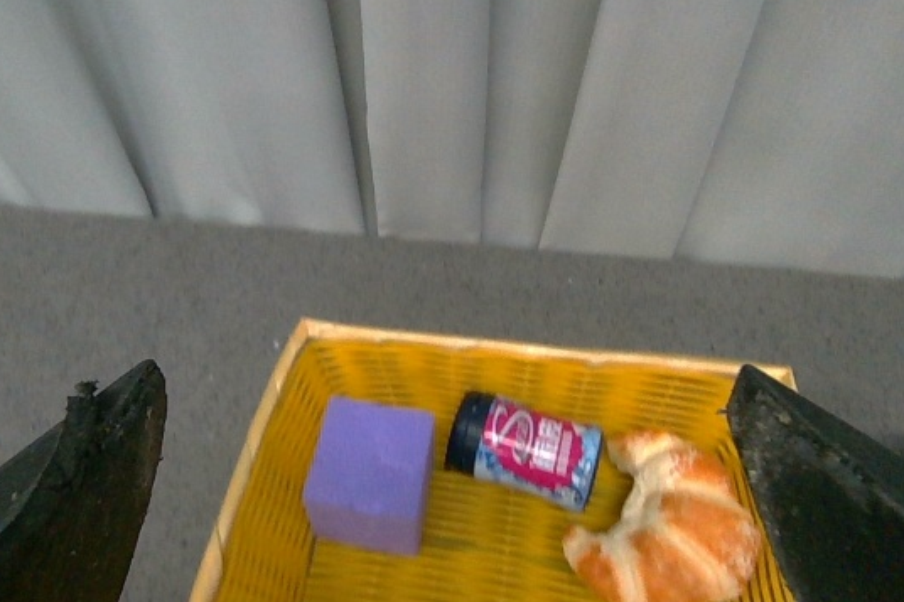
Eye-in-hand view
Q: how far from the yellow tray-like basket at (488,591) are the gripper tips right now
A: I estimate 298 millimeters.
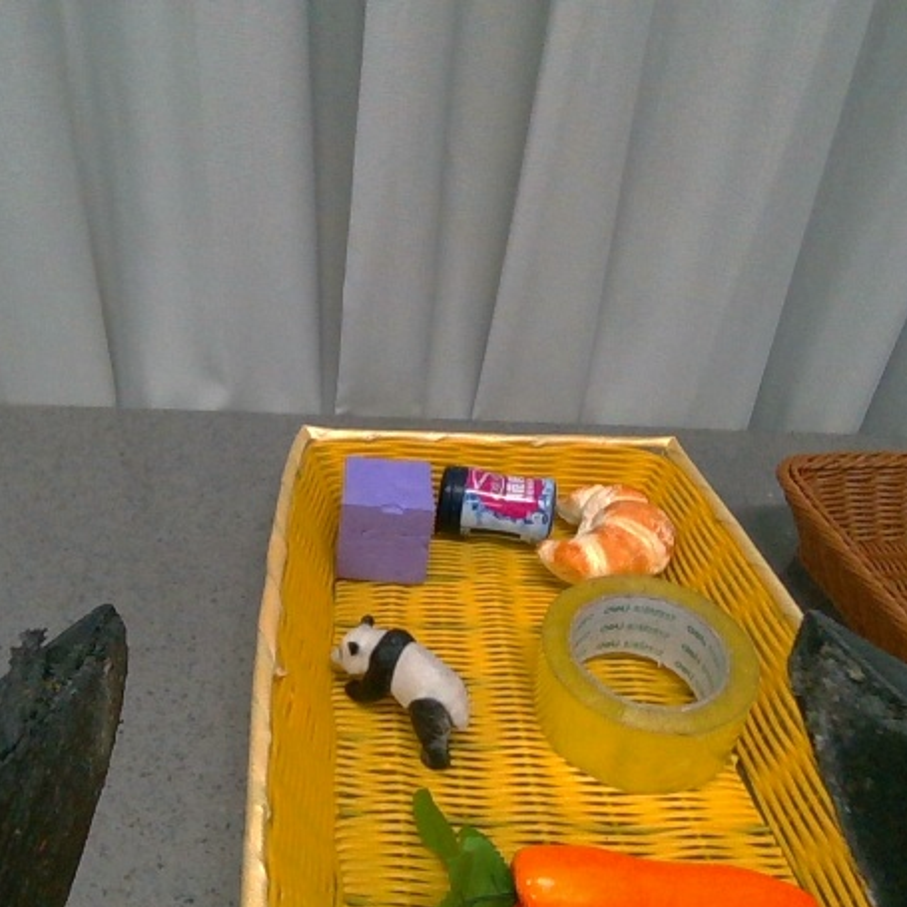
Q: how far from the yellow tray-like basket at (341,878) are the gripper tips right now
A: I estimate 289 millimeters.
